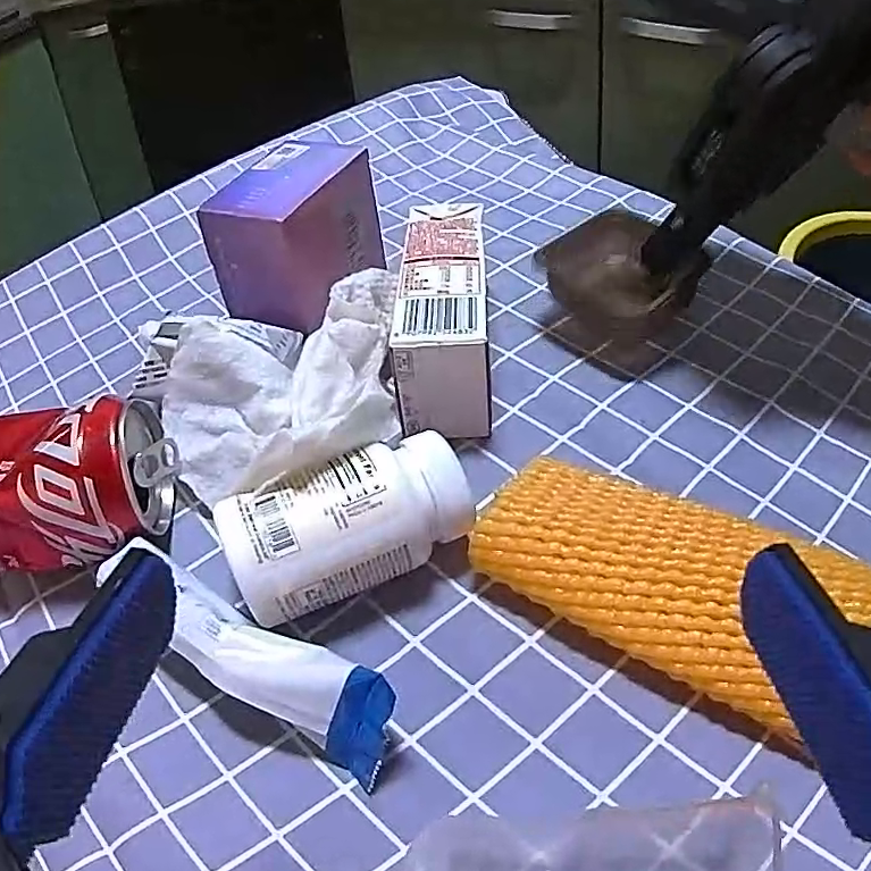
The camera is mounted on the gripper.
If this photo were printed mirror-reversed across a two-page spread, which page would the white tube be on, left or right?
right
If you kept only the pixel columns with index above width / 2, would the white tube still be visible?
no
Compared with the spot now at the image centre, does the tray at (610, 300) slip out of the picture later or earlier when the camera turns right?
later
